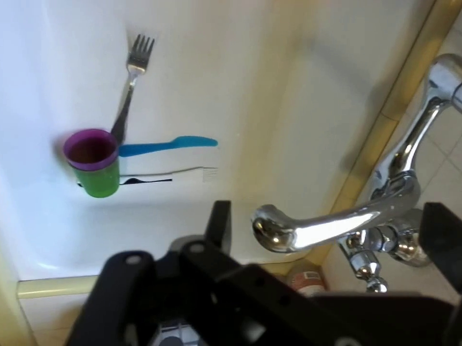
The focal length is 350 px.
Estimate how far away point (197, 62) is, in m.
0.544
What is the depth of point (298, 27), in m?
0.541
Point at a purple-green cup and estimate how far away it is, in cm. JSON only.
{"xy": [91, 145], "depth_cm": 57.1}
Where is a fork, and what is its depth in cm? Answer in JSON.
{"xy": [138, 59], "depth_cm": 51.7}
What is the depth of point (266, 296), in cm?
8.6
